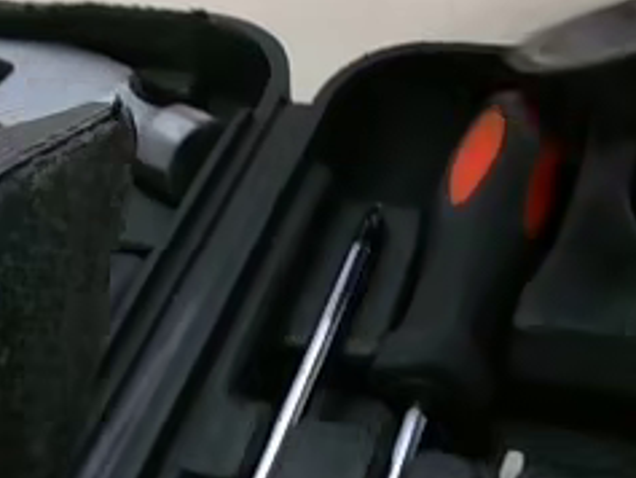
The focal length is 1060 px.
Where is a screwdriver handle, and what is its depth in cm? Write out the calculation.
Location: (492, 205)
Edge pixels: (428, 239), (521, 272)
Size in pixels = √((521 − 428)² + (272 − 239)²) = 99 px
Physical size ≈ 2.1 cm
Distance = focal length × physical size / size in pixels = 1060 × 2.1 / 99 = 22.5 cm
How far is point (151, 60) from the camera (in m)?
0.284
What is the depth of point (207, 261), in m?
0.220
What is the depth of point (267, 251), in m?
0.227
